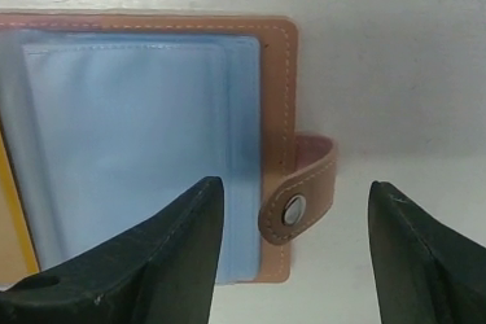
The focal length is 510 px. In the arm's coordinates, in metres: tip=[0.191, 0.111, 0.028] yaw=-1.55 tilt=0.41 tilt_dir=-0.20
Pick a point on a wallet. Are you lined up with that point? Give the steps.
Wallet: pixel (147, 104)
Going straight down, the gripper lands at: (288, 145)
Offset right in the image ≈ -0.045 m
Offset up in the image ≈ 0.015 m
Image right, in the arm's axes = (cos(yaw), sin(yaw)) = (cos(-1.55), sin(-1.55)) = (0.021, -1.000)
Image up, in the arm's axes = (-sin(yaw), cos(yaw)) = (1.000, 0.021)
Move = offset right * image right + offset up * image up = -0.045 * (0.021, -1.000) + 0.015 * (1.000, 0.021) = (0.014, 0.045) m
New position = tip + move = (0.191, 0.111) + (0.014, 0.045) = (0.205, 0.156) m
Distance to move = sqrt(0.014^2 + 0.045^2) = 0.047 m
Lined up (within 0.02 m)? 0.047 >= 0.02, so no
